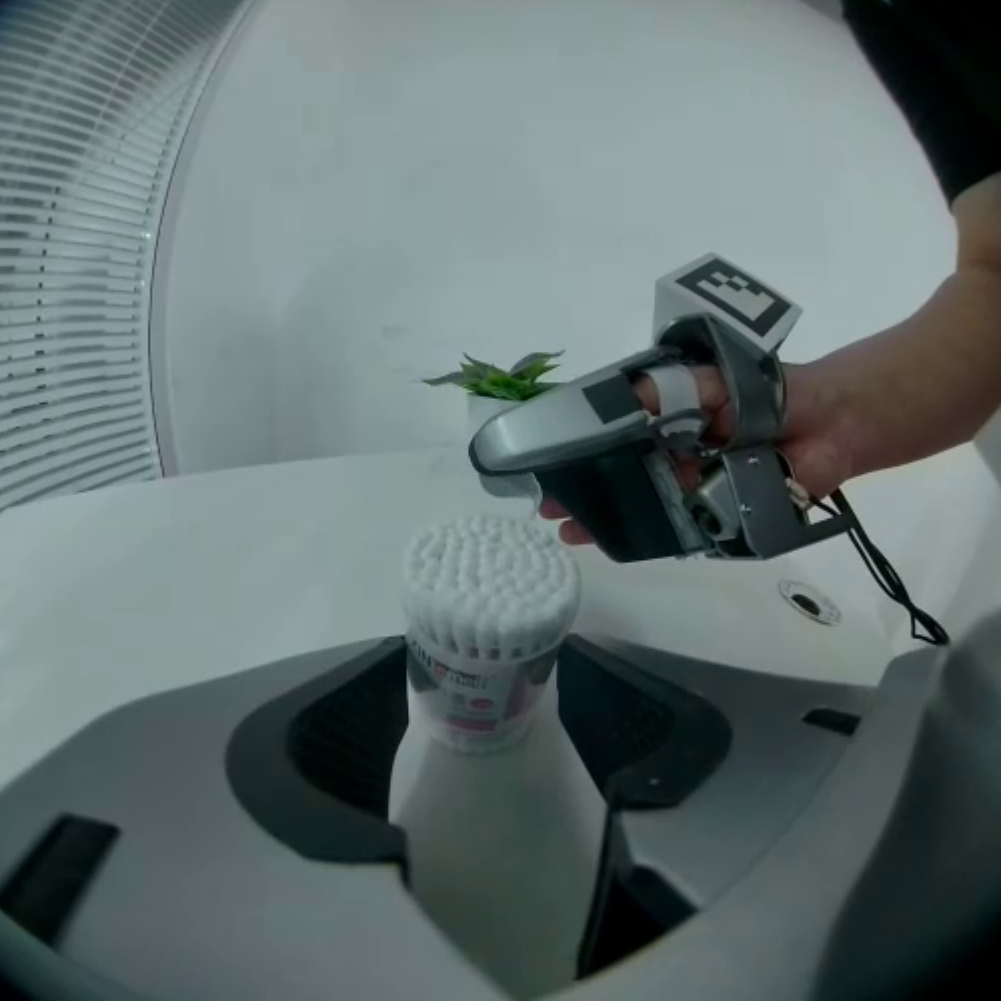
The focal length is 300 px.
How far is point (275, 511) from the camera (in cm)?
25.1
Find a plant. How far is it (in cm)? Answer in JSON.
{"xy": [519, 383], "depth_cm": 36.4}
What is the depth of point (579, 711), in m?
0.079
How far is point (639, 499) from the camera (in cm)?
15.8
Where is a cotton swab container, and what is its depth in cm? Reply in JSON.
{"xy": [505, 629], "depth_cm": 6.9}
